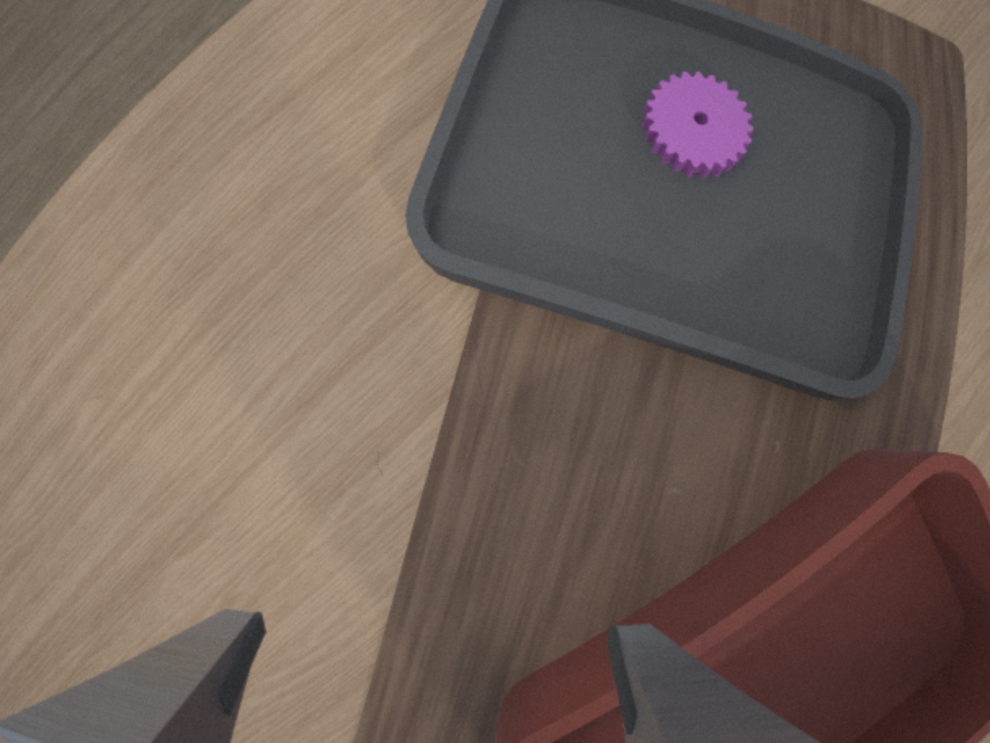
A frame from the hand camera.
Tell me the along-axis distance from the gripper's tips to pixel (923, 298).
[A] 258 mm
[B] 152 mm
B
What vertical jog, in the end effector's frame, puts the fingertips in line with the tray seen at (652, 231)?
[A] up 62 mm
[B] down 62 mm
A
how much the gripper must go left-right, up-down and front-back for touching the gear?
[A] right 100 mm / up 109 mm / forward 174 mm
[B] left 100 mm / down 109 mm / forward 174 mm
[C] left 100 mm / up 109 mm / forward 174 mm
[D] right 100 mm / down 109 mm / forward 174 mm
A
Would lining up on the tray seen at (652, 231) mean heading right?
[A] Yes
[B] No
A
